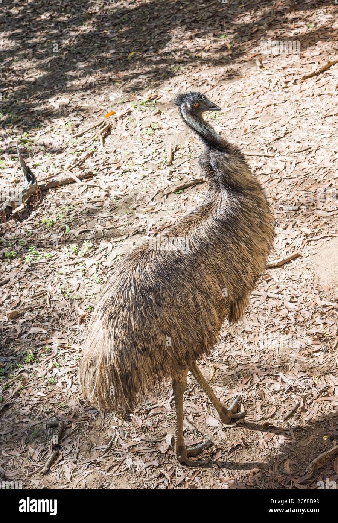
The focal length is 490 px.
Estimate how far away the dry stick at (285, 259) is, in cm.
552.7
